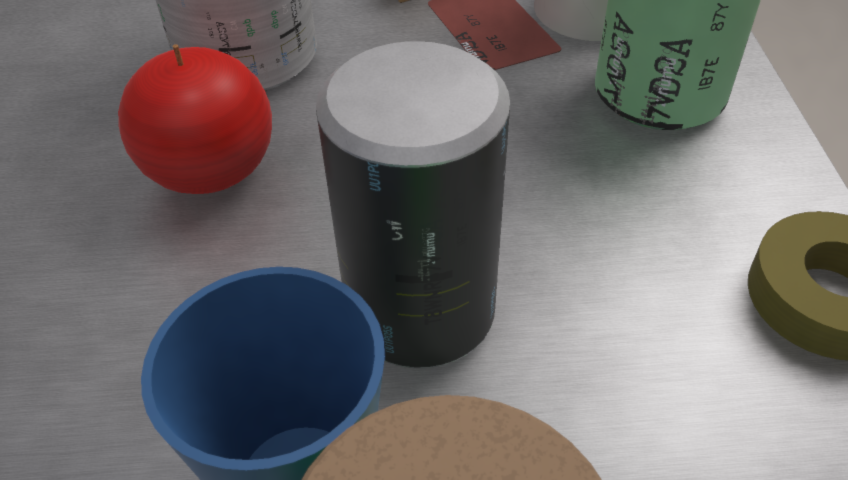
What distance separates the can near x=418, y=193 from the camera? Tell me briefly. The can near x=418, y=193 is at a depth of 0.264m.
What distance separates the cup near x=263, y=373 from the camera? Tell me briefly. The cup near x=263, y=373 is at a depth of 0.296m.
What distance separates the card near x=495, y=30 from the camera? Tell me briefly. The card near x=495, y=30 is at a depth of 0.512m.
What distance separates the spot at x=164, y=13 from the camera? Tell me briefly. The spot at x=164, y=13 is at a depth of 0.444m.
